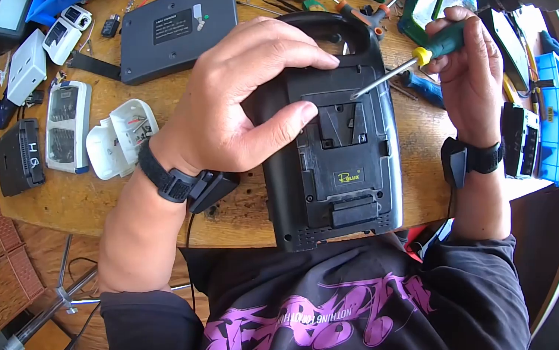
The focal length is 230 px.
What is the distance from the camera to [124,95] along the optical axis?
256 mm

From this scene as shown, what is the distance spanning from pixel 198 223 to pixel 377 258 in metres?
0.26

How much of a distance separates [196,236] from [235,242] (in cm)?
5.6

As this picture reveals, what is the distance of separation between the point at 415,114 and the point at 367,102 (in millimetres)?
149

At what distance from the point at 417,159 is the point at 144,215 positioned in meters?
0.35

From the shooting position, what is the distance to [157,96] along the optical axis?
0.851 ft

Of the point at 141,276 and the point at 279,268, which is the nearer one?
the point at 141,276

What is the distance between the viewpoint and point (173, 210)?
0.722ft

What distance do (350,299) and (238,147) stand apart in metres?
0.25

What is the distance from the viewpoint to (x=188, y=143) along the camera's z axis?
0.18 metres

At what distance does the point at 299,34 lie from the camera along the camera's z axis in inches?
6.16

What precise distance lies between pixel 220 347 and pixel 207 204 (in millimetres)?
176

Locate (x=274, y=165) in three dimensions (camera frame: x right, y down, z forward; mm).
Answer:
(-5, -9, 220)

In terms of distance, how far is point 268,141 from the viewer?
0.17m

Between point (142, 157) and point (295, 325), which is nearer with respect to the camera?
point (142, 157)

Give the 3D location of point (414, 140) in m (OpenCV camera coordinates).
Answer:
(0.189, -0.045, 0.278)

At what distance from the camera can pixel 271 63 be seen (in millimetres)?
142

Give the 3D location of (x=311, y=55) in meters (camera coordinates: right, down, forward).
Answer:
(0.024, -0.087, 0.149)

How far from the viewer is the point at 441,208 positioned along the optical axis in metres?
0.30

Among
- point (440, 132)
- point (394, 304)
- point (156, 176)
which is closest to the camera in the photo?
point (156, 176)

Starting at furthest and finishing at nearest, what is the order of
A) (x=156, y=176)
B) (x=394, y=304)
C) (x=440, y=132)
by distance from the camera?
(x=440, y=132) > (x=394, y=304) > (x=156, y=176)

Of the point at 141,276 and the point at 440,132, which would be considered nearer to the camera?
the point at 141,276

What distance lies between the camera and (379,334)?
0.19 meters
